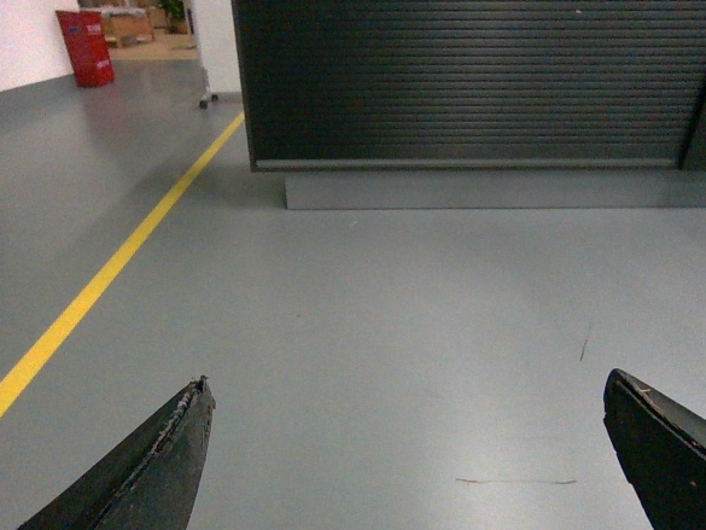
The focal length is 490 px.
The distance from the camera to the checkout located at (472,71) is 141.0cm.
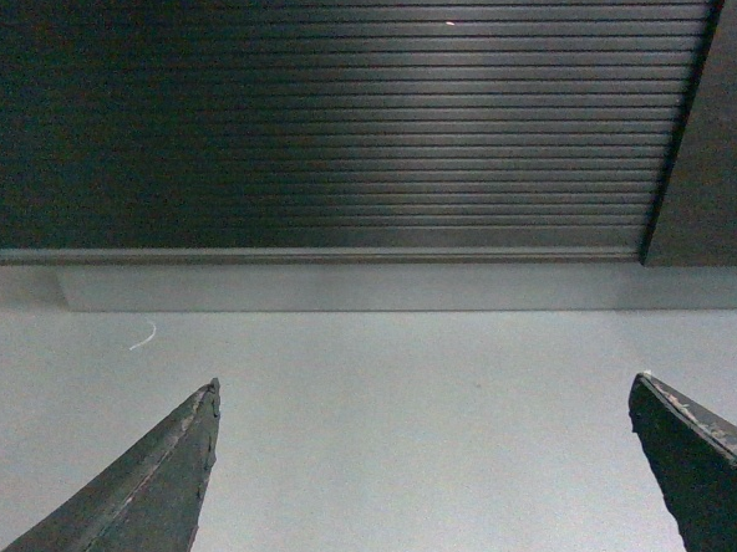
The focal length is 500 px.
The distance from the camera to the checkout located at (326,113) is 89.3cm.
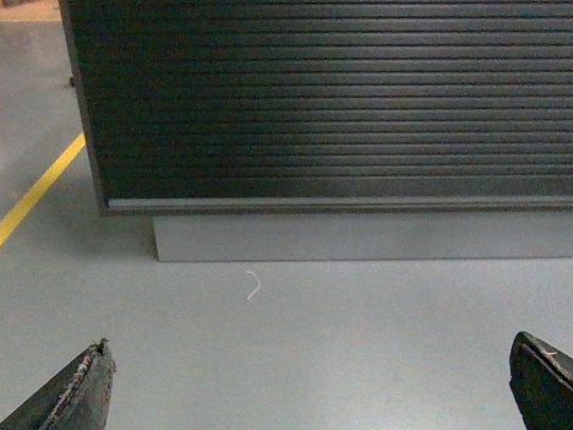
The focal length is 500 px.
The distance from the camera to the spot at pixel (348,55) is 90.1cm.
